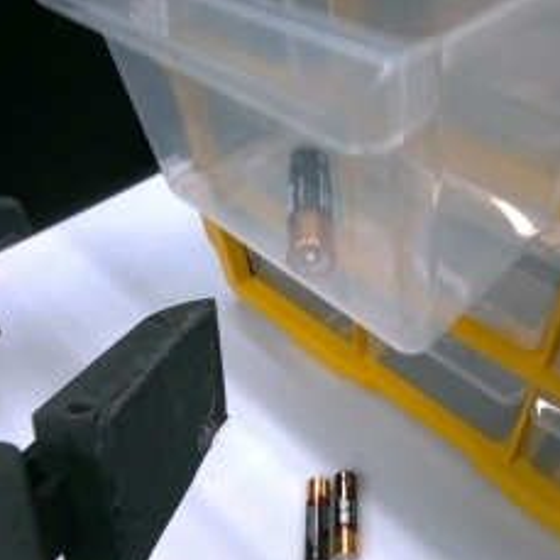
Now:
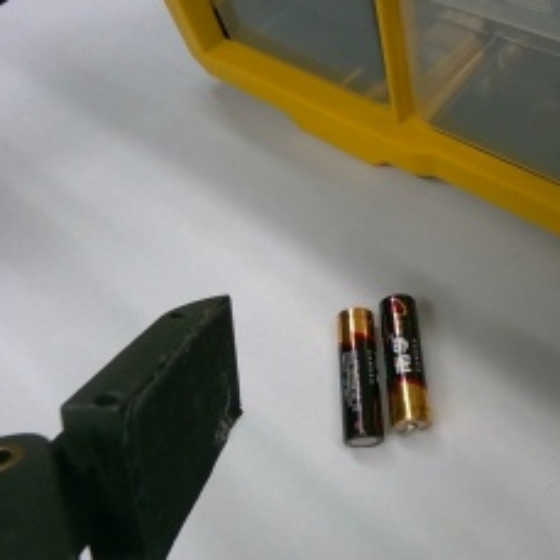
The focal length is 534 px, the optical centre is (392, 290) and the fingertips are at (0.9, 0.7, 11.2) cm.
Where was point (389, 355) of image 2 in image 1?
[337, 510]
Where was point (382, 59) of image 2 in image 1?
[350, 316]
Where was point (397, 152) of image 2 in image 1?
[354, 375]
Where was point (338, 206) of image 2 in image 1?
[313, 402]
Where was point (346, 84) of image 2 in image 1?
[326, 324]
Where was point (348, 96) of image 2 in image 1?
[326, 332]
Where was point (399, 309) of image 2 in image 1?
[346, 480]
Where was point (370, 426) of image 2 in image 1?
[321, 556]
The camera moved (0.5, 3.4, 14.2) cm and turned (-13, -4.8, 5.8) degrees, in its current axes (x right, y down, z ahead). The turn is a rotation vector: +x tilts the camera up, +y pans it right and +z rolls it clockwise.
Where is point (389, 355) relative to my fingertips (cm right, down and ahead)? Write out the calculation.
In image 1: (337, 510)
Lens distortion: small, but there's too little parallax to triangulate reliably
Depth by eye ≈ 18.6 cm
Right of the camera = (x − centre x) × depth / focal length = (389 − 392) × 18.6 / 534 = -0.1 cm
Down from the camera = (y − centre y) × depth / focal length = (355 − 290) × 18.6 / 534 = 2.3 cm
Offset = (right, down, depth) − fingertips = (-0.1, 2.3, 18.6) − (0.9, 0.7, 11.2) = (-1.0, 1.6, 7.4) cm
Would the fingertips close on that exact spot? no
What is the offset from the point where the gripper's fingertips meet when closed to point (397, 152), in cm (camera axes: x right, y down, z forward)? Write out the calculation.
In image 1: (354, 375)
Lens distortion: small
With the camera's turn undone = (354, 375) rotated by (13, 4.8, -5.8) degrees = (402, 254)
Disparity in y = 254 − 152 = 102 px
Pixels from centre = 254 − 290 = -36 px
Depth = (focal length × move down − pixels from centre × move ahead) / disparity = (534 × 3.4 − (-36) × 14.2) / 102 = (1815.6 − (-511.2)) / 102 = 2326.8 / 102 = 22.8 cm
Right of the camera = (x − centre x) × depth / focal length = (397 − 392) × 22.8 / 534 = 0.2 cm
Down from the camera = (y − centre y) × depth / focal length = (152 − 290) × 22.8 / 534 = -5.9 cm
Offset = (right, down, depth) − fingertips = (0.2, -5.9, 22.8) − (0.9, 0.7, 11.2) = (-0.7, -6.6, 11.6) cm
Would the fingertips close on that exact spot? no
